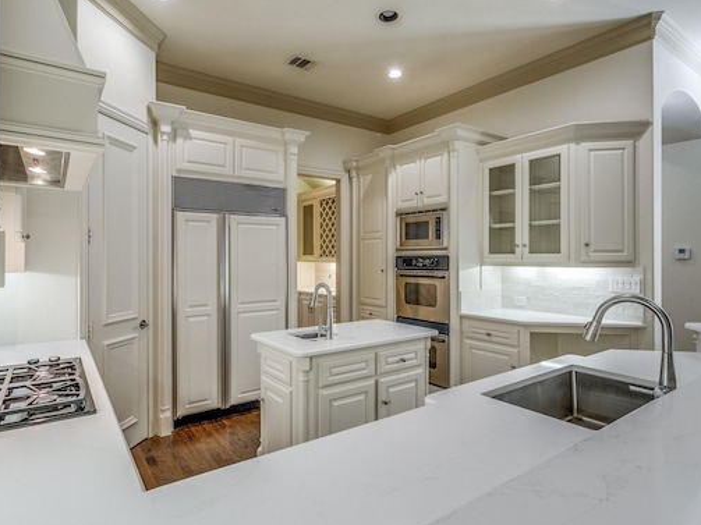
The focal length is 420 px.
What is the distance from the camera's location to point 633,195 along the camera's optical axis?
3110mm

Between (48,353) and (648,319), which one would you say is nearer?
(48,353)

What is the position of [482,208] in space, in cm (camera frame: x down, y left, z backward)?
(-49, -120, -390)

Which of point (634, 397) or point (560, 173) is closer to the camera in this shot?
point (634, 397)

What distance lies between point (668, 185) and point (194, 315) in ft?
15.1

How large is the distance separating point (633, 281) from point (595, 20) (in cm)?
188

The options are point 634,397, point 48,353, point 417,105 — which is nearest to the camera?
point 634,397

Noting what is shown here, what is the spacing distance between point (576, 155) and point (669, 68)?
0.91 m

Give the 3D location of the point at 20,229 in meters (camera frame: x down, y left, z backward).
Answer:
(-0.17, 1.69, -2.04)

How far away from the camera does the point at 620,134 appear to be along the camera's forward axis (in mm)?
3149

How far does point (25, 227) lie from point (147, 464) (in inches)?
63.8

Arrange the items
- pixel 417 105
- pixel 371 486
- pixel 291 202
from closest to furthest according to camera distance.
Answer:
pixel 371 486 → pixel 291 202 → pixel 417 105

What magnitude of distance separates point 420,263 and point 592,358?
2.13 meters

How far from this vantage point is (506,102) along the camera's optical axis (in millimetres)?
3985

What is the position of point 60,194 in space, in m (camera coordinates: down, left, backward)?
(-0.38, 1.62, -2.26)

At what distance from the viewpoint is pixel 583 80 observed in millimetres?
3476

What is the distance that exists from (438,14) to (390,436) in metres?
2.89

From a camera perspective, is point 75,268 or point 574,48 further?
point 574,48

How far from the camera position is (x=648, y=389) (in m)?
1.62

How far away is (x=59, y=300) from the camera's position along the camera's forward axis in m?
2.28

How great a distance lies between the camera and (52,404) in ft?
4.05

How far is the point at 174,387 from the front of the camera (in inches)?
124

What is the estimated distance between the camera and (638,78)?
3155 millimetres
